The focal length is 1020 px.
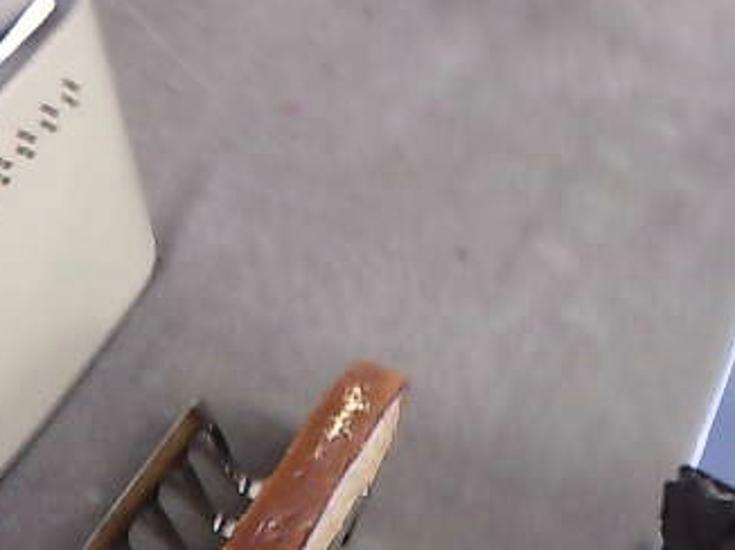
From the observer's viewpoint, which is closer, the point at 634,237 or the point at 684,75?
the point at 634,237

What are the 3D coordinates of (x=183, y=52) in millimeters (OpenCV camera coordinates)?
(-106, -128, 587)

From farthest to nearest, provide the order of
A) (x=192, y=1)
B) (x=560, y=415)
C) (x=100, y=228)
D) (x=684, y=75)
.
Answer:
1. (x=192, y=1)
2. (x=684, y=75)
3. (x=560, y=415)
4. (x=100, y=228)

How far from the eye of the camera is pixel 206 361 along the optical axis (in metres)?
0.460

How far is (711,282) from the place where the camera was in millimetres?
485

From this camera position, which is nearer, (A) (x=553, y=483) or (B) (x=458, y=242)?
(A) (x=553, y=483)

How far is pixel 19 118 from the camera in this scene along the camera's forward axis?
0.333 metres

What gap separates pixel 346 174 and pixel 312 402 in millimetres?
135

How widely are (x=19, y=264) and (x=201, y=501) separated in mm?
123

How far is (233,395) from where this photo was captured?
1.476 ft

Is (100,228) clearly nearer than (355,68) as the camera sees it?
Yes

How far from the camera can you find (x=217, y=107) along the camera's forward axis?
561 mm

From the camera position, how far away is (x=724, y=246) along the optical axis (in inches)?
19.55

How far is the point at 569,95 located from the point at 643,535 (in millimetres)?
251

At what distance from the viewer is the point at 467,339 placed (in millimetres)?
466

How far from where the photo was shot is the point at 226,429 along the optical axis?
440 mm

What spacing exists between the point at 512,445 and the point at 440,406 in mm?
35

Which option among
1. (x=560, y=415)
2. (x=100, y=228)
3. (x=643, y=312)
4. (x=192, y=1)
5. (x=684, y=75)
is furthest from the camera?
(x=192, y=1)

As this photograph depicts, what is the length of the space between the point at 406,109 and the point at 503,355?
0.163 metres

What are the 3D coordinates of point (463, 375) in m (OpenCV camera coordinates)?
(0.042, 0.045, 0.455)

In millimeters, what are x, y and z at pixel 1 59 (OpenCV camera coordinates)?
(-115, -68, 320)

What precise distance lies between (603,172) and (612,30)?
0.364 feet

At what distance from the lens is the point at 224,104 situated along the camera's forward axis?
0.562 metres
